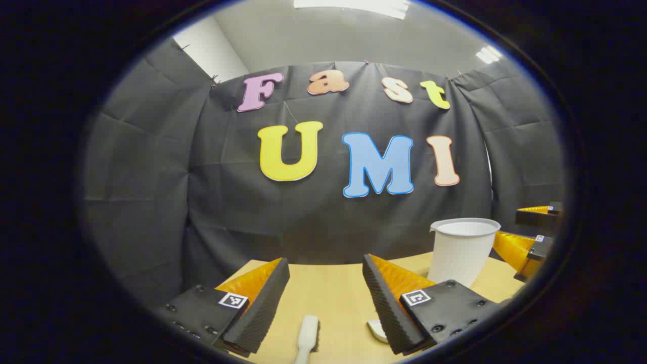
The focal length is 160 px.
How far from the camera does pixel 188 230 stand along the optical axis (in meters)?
0.762

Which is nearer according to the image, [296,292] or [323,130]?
[296,292]

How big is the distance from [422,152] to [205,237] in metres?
1.384

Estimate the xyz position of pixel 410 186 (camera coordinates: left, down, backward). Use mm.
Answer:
(-440, 12, -731)

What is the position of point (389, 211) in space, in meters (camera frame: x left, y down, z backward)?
(-0.330, 0.152, -0.744)

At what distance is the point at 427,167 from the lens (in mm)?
734

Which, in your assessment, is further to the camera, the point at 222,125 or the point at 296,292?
the point at 222,125

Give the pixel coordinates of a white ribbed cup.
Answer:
[461, 250]

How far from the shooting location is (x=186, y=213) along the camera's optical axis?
75.5 centimetres

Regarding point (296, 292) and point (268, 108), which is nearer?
point (296, 292)

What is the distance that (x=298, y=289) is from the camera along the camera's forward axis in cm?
46.2

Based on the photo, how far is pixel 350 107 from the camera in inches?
30.21

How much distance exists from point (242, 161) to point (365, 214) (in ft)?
2.306

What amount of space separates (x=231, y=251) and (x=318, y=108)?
103.0 cm

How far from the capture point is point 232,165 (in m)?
0.780

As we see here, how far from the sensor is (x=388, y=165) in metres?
0.738

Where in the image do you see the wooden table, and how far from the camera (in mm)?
[333, 288], 472 mm

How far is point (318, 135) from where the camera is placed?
76.8cm

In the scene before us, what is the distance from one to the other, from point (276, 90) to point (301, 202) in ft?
2.531
